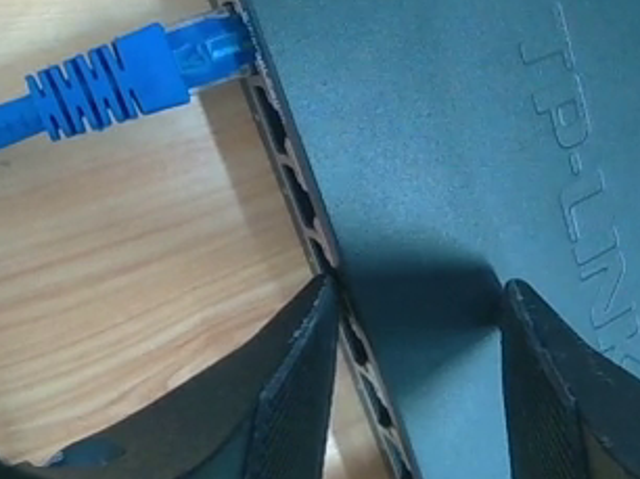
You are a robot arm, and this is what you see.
<question>Depth estimate for the point at column 155, row 193, please. [centimeters] Round it. Number only.</question>
<answer>15</answer>
<question>depth of the switch @ column 473, row 34 relative to the point at column 306, row 327, how much more
[centimeters] Round it. Number only.</question>
<answer>2</answer>
<question>Judge whether the point at column 132, row 260 lies more than 7 cm away from the camera. Return a boolean.</question>
<answer>True</answer>
<question>Which is further off, the point at column 128, row 339 or the point at column 618, row 442?</question>
<answer>point at column 128, row 339</answer>
<question>please estimate depth for the point at column 406, row 310
[centimeters] Round it. Number only.</question>
<answer>14</answer>
